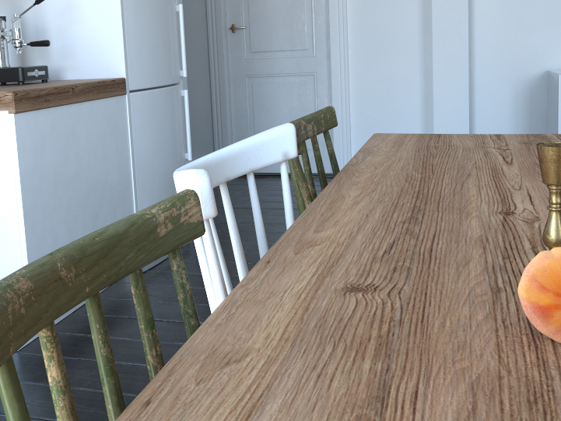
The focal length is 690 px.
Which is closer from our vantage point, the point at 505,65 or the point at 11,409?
the point at 11,409

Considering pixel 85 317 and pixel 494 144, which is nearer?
pixel 494 144

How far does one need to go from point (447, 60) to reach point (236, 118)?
1.61 meters

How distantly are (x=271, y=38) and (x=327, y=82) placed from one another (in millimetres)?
527

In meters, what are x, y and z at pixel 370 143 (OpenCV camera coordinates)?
(0.23, -0.17, 1.77)

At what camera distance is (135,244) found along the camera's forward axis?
67cm

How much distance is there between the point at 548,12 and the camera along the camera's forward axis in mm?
4433

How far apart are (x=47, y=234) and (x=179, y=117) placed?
1214mm

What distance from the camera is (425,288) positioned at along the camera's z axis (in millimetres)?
755

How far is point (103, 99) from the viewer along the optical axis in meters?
2.68

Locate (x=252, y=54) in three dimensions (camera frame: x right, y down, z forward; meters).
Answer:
(-0.21, -1.16, 5.04)

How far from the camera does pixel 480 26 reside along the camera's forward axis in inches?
179

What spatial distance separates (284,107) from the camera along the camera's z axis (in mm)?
5071

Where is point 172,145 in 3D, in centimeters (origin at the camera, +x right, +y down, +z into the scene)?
(-52, -32, 329)

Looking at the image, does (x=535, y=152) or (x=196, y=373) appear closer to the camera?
(x=196, y=373)

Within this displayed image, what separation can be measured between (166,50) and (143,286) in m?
2.66

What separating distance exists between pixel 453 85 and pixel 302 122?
3.22 meters

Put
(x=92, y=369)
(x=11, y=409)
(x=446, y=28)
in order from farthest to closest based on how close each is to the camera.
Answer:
(x=446, y=28), (x=92, y=369), (x=11, y=409)

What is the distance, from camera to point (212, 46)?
16.5 feet

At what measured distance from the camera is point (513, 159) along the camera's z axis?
1.49m

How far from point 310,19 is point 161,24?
6.52 ft

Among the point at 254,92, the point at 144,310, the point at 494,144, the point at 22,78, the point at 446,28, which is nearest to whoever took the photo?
the point at 144,310

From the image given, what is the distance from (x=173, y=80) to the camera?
3284mm
